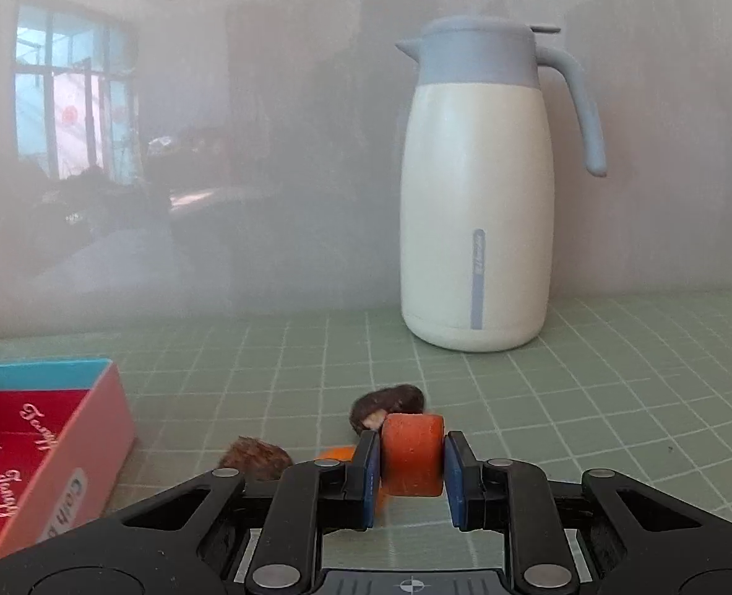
Which is the more distant of the point at [54, 165] and the point at [77, 411]? Return JSON.
Answer:
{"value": "point at [54, 165]"}
Range to the point at [391, 135]? Give it in millimetres. Return JSON.
Answer:
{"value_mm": 411}
The point at [77, 411] and the point at [54, 165]: distance? Give it in millimetres. Return JSON.
Answer:
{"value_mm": 353}
is the point at [439, 212] more distant from the lens than the point at [659, 77]
Return JSON.
Answer:
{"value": false}
Please tell me the depth of the point at [296, 420] as seen from the camera. Give it in millimetres. Return JSON.
Answer:
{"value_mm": 280}
What's the range from the camera to the point at [213, 15]? Give it in millimetres. Return JSON.
Answer:
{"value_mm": 368}
What is the Euclidean distance between the point at [439, 212] and the point at [391, 135]? Give it in millimetres. Return JSON.
Answer:
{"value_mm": 130}
need distance the point at [213, 15] to the point at [659, 77]
Give it in millimetres. Return JSON.
Answer:
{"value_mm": 456}
